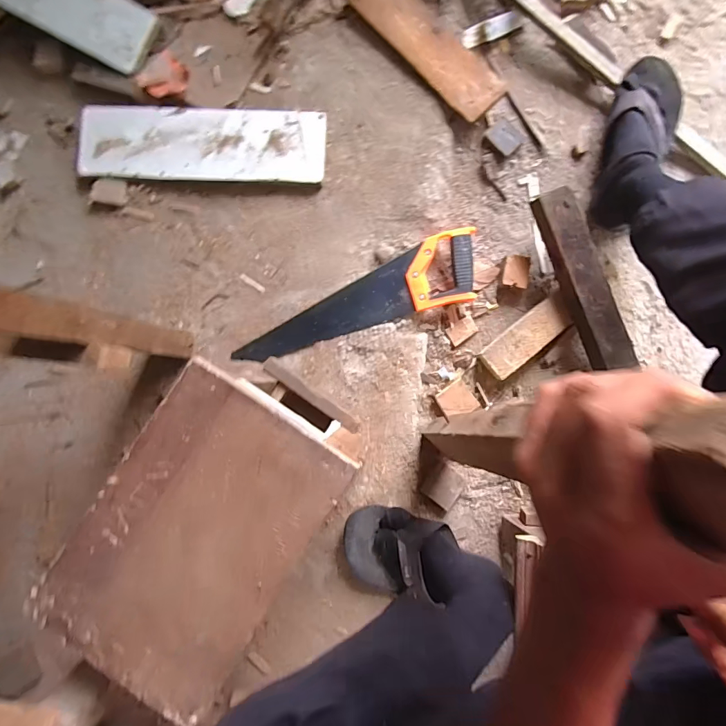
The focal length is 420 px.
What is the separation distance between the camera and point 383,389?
0.67 m

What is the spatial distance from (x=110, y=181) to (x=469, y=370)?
26.68 inches

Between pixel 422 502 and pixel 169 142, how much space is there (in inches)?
28.63

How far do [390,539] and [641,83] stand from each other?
81.2cm

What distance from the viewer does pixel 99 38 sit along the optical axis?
0.68 m

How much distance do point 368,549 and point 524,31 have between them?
3.007 ft

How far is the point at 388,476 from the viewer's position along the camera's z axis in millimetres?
679

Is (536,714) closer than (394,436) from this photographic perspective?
Yes

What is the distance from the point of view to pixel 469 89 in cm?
66.2

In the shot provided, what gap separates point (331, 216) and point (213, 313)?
0.25 meters

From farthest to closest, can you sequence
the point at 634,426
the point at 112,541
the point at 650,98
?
1. the point at 650,98
2. the point at 112,541
3. the point at 634,426

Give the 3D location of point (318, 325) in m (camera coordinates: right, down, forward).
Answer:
(-0.070, -0.063, 0.687)

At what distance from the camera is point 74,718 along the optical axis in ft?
1.65

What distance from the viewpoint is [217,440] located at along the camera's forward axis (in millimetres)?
474

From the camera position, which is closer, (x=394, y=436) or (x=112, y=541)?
(x=112, y=541)

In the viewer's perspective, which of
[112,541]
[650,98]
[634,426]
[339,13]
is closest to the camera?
[634,426]

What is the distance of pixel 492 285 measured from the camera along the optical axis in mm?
701

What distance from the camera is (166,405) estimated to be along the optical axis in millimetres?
475

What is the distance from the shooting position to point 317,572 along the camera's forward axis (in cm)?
67.0

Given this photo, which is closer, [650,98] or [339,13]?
[650,98]

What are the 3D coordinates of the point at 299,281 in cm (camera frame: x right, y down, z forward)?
(-10.3, -13.6, 69.1)

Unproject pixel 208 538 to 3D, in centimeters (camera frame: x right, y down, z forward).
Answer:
(-16.4, 18.7, 47.2)

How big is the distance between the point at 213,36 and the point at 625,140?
2.329 feet
